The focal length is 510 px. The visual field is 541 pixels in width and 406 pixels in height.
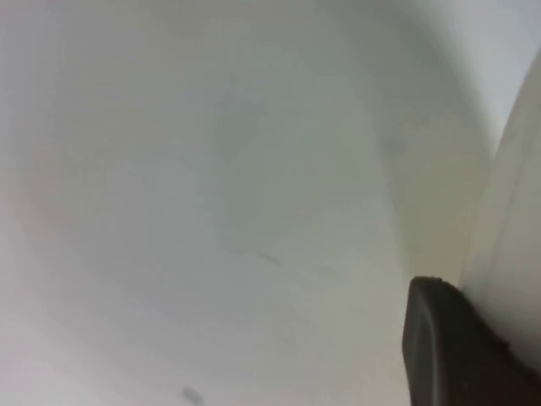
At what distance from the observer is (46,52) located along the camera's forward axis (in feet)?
0.400

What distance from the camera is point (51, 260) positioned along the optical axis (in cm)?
12.0

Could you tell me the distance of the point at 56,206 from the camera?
121 millimetres

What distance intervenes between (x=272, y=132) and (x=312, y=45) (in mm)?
32

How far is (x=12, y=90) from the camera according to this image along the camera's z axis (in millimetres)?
118

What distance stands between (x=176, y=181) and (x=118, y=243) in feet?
0.073

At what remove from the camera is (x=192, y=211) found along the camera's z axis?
0.455 feet

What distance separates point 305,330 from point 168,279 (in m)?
0.046

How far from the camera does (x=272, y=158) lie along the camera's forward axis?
0.152 metres

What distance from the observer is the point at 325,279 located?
159 mm

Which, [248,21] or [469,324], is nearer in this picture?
[469,324]

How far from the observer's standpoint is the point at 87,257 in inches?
4.88

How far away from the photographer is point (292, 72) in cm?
15.7

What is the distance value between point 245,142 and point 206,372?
65 mm

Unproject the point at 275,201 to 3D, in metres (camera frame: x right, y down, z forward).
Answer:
(0.003, -0.002, 0.152)

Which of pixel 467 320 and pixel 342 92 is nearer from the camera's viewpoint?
pixel 467 320

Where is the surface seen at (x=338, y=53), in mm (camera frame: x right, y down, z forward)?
(24, -50, 166)

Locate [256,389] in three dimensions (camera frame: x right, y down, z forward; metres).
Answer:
(-0.002, 0.051, 0.145)

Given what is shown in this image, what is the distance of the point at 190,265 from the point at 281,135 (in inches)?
1.88

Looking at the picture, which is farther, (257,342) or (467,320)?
(257,342)
